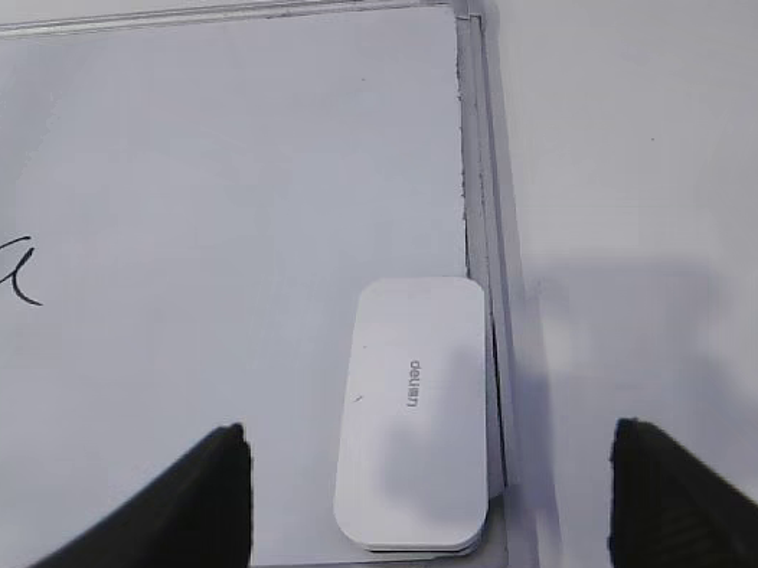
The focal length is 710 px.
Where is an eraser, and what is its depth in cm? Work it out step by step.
Location: (412, 413)
Endpoints: (342, 415), (486, 415)
Size in pixels = 486 - 342 = 144 px
Real size ≈ 6.1 cm
Depth = focal length × real size / size in pixels = 710 × 6.1 / 144 = 30.1 cm
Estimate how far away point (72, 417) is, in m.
0.34
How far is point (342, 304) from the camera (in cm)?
37.0
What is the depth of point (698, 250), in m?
0.38
